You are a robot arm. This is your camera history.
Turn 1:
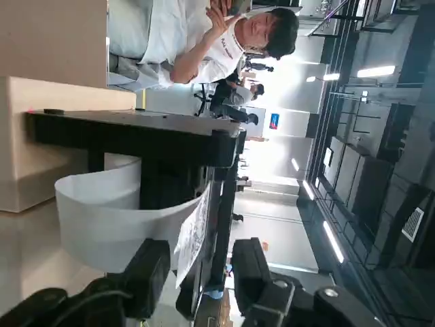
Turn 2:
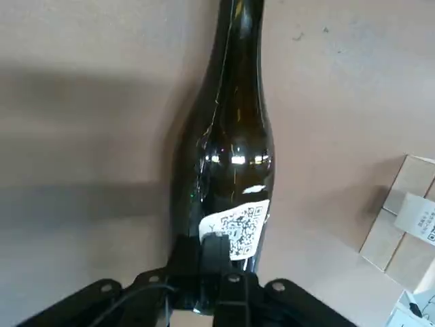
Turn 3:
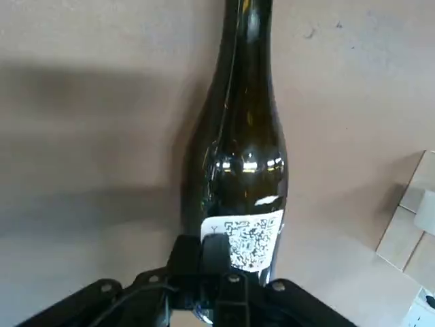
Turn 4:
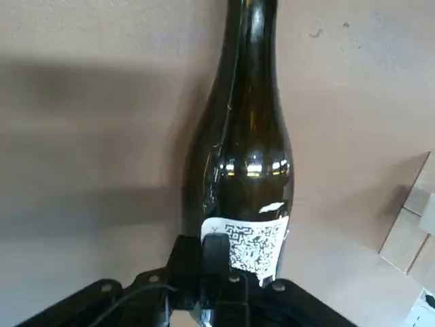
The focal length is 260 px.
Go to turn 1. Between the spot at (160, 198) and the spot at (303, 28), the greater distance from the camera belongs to the spot at (303, 28).
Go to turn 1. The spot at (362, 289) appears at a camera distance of 4.2 m.
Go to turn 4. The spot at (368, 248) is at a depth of 0.4 m.
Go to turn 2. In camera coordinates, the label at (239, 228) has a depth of 0.2 m.
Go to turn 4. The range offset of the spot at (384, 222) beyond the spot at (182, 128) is 0.2 m.
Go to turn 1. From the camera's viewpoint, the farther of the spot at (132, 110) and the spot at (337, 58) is the spot at (337, 58).
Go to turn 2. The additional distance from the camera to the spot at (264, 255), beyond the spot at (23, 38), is 0.2 m.
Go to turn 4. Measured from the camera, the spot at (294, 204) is 0.3 m away.
